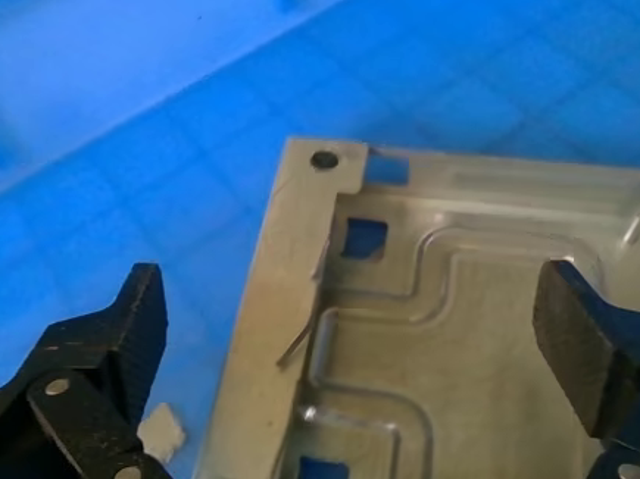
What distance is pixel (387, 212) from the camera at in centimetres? 22
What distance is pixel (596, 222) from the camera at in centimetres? 21
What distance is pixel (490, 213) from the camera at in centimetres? 22
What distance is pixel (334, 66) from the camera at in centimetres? 29
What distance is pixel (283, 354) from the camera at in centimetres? 18
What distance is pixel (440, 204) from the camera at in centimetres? 22
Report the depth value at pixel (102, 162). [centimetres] 27
